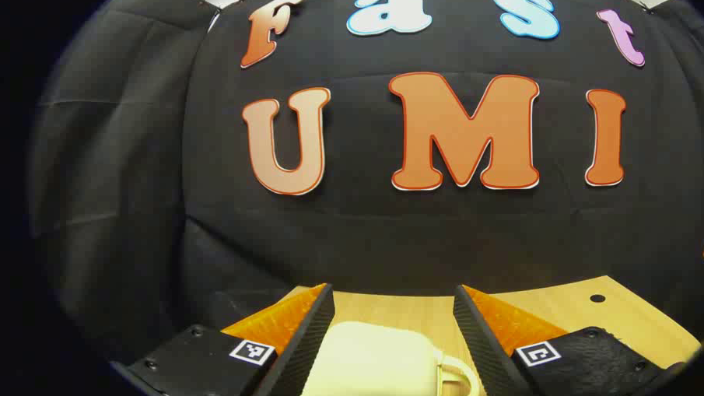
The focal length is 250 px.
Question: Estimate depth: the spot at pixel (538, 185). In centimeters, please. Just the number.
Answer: 48.3

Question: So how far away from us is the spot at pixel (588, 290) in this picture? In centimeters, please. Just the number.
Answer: 46.5

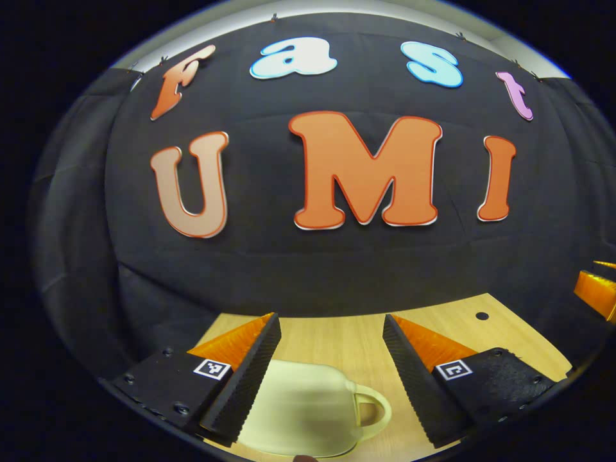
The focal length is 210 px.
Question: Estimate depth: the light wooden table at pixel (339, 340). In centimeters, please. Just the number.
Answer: 50.5

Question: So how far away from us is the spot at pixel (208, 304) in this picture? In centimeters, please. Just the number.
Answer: 60.6

